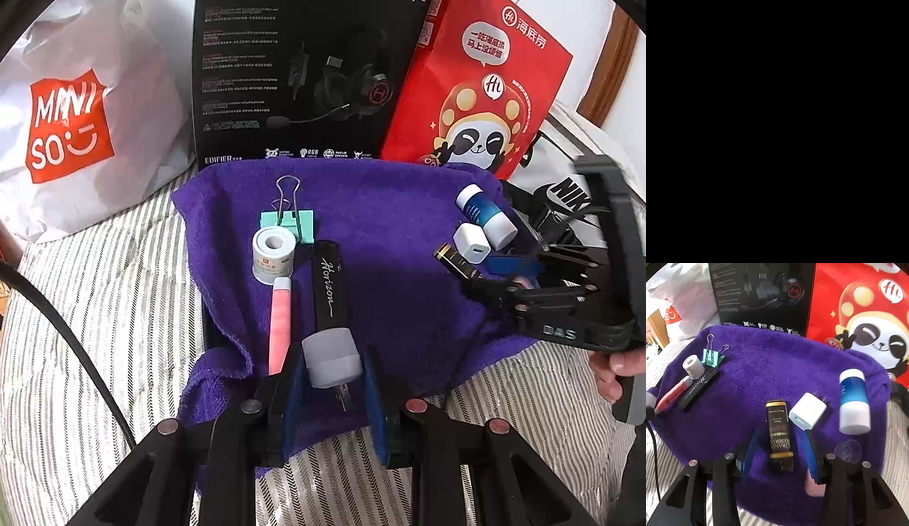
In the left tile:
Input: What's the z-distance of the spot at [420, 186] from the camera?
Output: about 285 millimetres
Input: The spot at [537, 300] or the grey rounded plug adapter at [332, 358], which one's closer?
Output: the grey rounded plug adapter at [332, 358]
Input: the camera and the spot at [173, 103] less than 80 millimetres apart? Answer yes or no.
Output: no
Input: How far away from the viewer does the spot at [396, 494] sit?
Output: about 119 millimetres
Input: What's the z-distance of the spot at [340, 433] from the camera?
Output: about 141 millimetres
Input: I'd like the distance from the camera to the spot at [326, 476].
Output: about 124 millimetres
